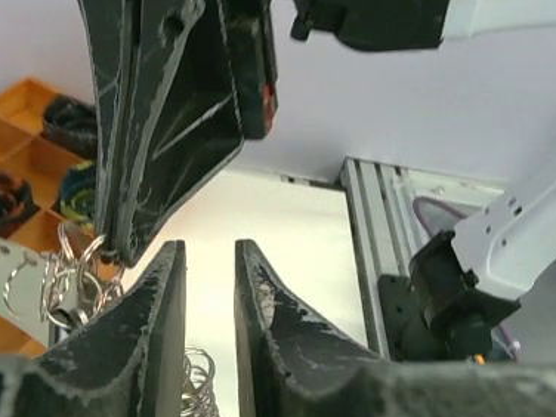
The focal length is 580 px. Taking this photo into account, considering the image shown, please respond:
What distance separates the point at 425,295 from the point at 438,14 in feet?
0.984

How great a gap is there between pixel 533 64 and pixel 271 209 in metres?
0.367

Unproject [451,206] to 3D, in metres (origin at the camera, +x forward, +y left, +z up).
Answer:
(0.799, -0.230, 0.004)

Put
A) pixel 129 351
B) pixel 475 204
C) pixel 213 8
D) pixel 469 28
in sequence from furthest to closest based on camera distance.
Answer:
pixel 475 204 → pixel 469 28 → pixel 213 8 → pixel 129 351

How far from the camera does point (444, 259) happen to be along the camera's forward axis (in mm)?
527

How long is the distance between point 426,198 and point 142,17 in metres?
0.660

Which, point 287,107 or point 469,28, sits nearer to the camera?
point 469,28

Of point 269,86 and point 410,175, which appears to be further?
point 410,175

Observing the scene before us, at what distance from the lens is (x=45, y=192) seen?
2.069ft

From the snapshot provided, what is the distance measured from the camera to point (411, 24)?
290 mm

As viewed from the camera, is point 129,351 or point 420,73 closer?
point 129,351

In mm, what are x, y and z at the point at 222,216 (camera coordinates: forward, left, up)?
(693, 67, -9)

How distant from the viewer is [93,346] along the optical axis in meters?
0.080

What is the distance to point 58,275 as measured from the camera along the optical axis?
0.605 feet

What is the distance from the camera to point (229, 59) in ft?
0.709

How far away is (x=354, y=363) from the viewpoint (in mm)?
74

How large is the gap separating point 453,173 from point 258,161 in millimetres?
280

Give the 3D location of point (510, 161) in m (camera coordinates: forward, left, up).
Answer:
(0.842, -0.325, 0.067)

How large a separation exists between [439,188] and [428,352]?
31.8cm

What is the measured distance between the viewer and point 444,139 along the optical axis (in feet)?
2.656

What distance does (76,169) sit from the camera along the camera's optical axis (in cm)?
58.2

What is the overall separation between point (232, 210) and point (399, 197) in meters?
0.238

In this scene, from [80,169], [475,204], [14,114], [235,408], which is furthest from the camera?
[475,204]
